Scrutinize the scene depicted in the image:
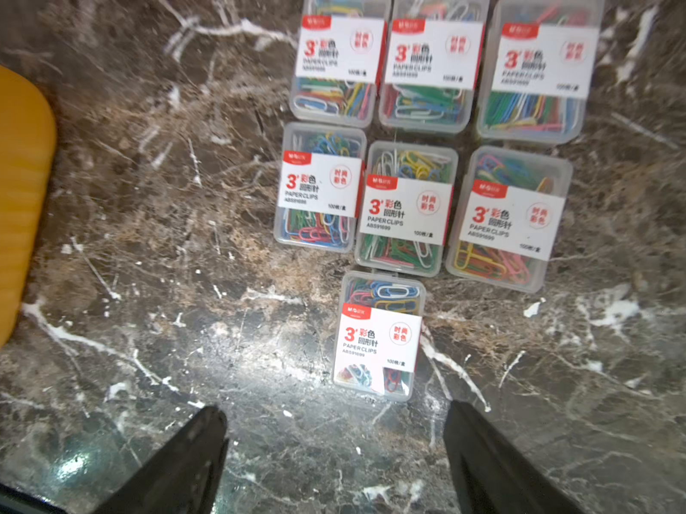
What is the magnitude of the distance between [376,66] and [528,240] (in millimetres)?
124

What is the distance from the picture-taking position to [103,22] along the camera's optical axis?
0.211 metres

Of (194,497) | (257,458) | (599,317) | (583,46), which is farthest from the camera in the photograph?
(257,458)

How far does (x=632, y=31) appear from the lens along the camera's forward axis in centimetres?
16.8

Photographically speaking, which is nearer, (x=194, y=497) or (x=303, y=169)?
(x=194, y=497)

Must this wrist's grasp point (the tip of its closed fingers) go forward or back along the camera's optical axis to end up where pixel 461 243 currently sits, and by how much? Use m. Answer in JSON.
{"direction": "forward", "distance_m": 0.071}

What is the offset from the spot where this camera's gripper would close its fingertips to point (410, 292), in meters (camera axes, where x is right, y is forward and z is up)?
(0.042, 0.079, 0.030)

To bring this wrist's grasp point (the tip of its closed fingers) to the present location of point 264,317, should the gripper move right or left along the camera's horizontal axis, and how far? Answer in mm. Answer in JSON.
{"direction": "left", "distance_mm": 56}

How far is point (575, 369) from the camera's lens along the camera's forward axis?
0.185 meters

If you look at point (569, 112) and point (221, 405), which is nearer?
point (569, 112)

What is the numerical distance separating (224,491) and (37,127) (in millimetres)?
293

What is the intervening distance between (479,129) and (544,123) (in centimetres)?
3.3

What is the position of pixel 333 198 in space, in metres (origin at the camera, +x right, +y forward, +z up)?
(-0.006, 0.173, 0.033)

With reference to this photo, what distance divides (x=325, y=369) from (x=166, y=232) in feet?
0.507

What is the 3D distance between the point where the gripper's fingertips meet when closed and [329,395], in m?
0.122

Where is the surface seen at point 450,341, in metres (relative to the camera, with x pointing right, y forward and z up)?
(0.071, 0.194, -0.052)

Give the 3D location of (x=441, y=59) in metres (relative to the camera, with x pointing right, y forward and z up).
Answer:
(0.054, 0.159, 0.101)

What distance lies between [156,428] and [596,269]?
1.097 ft

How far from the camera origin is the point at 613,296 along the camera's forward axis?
0.179 m

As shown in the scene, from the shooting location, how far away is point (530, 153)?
160 millimetres

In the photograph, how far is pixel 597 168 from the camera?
0.175 m

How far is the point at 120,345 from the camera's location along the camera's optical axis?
230 mm

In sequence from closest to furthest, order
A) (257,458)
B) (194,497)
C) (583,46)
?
1. (194,497)
2. (583,46)
3. (257,458)

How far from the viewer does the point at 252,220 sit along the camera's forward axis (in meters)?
0.207

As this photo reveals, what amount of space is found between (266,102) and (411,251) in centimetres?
13.9

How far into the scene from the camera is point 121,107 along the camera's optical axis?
0.703 ft
